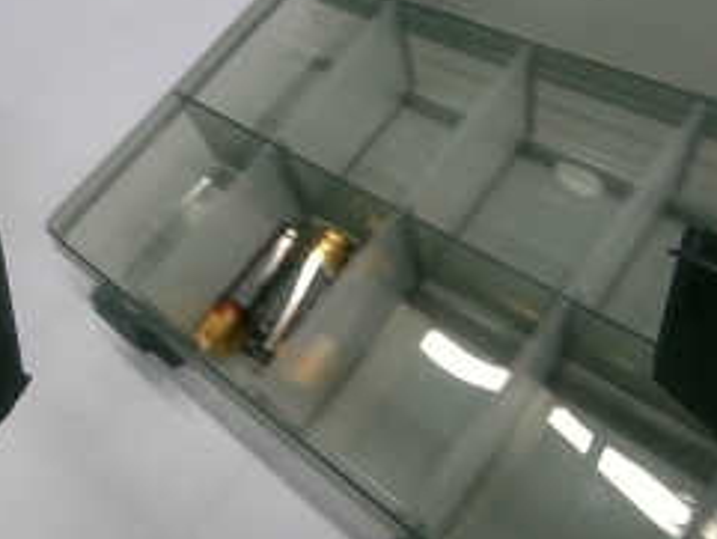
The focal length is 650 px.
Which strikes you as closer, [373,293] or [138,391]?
[373,293]

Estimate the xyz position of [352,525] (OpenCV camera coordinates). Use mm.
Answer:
(-2, 69, 175)

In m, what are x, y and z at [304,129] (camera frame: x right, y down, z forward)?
(-0.017, -0.044, 0.201)

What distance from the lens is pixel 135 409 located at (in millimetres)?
204

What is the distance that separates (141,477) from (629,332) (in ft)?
0.469

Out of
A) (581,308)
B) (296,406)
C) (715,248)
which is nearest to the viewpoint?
(715,248)

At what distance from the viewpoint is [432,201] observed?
18.5 cm

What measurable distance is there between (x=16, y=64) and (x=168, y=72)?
0.321 ft

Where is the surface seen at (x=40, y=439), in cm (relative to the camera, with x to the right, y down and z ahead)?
(-10.7, 5.7, 20.7)

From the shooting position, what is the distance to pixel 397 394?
0.627 feet

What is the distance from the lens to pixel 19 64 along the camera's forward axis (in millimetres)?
311

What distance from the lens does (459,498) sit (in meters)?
0.169

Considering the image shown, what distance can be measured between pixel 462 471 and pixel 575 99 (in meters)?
0.132

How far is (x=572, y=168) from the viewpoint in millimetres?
214

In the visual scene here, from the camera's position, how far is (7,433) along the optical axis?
0.210 meters

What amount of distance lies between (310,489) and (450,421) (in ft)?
0.143

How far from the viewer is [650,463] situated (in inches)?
6.76

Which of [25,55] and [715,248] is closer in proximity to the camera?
[715,248]

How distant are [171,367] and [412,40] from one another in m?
0.137

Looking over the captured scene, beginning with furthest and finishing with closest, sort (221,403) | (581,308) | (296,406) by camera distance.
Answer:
(221,403) > (296,406) > (581,308)

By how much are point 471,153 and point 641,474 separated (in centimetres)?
9.5

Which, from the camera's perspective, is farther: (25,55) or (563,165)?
(25,55)

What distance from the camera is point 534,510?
0.562 feet
